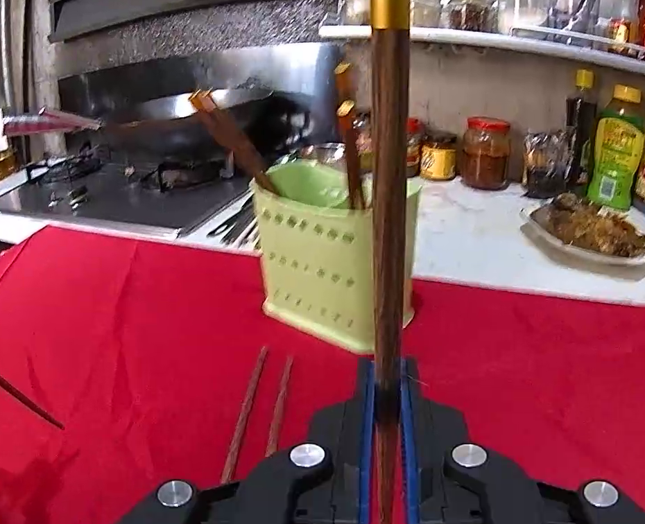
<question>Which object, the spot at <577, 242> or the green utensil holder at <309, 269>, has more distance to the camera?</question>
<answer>The spot at <577, 242>.</answer>
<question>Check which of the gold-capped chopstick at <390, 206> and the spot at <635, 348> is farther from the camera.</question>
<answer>The spot at <635, 348>.</answer>
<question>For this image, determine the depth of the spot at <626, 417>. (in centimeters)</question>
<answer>26.9 centimetres.</answer>
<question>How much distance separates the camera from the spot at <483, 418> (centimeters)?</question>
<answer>29.5 centimetres.</answer>
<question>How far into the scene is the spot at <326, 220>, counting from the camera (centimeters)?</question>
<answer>33.9 centimetres.</answer>
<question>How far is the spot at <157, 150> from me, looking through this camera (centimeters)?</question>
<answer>68.6 centimetres.</answer>
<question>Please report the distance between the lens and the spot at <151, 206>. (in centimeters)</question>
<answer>70.0 centimetres.</answer>
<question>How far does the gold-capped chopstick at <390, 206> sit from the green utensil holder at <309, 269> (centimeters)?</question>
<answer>30.5 centimetres.</answer>
